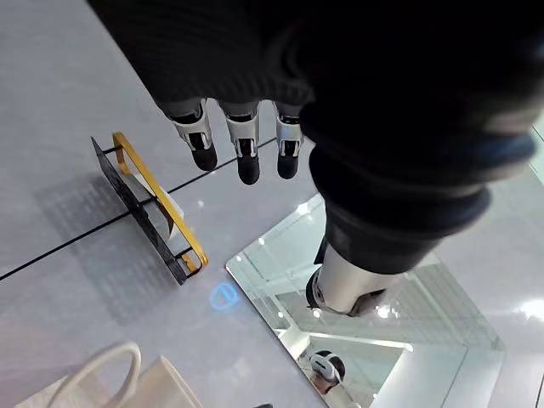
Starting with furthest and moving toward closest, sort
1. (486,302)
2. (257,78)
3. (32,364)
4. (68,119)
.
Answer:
(486,302) → (68,119) → (32,364) → (257,78)

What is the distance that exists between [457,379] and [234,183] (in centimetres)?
72.5

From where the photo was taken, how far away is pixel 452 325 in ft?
2.208

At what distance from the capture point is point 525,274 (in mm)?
761

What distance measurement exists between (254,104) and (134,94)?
556 mm

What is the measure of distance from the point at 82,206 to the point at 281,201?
401mm

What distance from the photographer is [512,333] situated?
2.207ft

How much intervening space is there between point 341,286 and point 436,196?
0.118 meters

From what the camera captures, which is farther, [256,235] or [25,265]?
[256,235]

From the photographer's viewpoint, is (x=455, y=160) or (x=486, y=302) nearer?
(x=455, y=160)

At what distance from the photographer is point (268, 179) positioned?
64.4cm

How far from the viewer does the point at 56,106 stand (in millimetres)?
482

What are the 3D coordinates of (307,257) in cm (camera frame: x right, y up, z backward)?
(6.8, -10.8, -61.1)

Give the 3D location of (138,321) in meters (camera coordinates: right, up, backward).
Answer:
(-0.238, -0.185, -0.437)

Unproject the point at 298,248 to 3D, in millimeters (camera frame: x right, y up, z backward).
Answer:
(48, -86, -612)

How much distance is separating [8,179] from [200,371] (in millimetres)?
456

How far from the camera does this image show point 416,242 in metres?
0.126

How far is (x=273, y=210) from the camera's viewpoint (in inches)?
24.47

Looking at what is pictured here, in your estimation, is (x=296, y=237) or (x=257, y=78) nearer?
(x=257, y=78)

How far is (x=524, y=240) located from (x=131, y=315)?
3.588 ft

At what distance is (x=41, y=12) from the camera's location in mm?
516

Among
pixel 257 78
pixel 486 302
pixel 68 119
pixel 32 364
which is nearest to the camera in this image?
pixel 257 78

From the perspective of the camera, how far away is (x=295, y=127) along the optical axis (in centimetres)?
18.4
